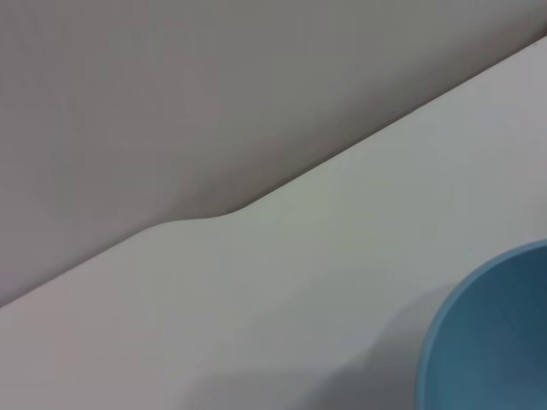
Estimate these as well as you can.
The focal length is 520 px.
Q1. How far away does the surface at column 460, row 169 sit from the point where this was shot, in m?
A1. 0.335 metres

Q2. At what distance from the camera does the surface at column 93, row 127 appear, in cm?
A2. 26.9 centimetres

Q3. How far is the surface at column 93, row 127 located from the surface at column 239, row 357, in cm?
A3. 14.0 centimetres

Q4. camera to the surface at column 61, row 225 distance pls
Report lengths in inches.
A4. 11.6 inches

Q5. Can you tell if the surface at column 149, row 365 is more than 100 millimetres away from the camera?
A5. yep

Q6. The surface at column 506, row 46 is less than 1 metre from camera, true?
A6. yep

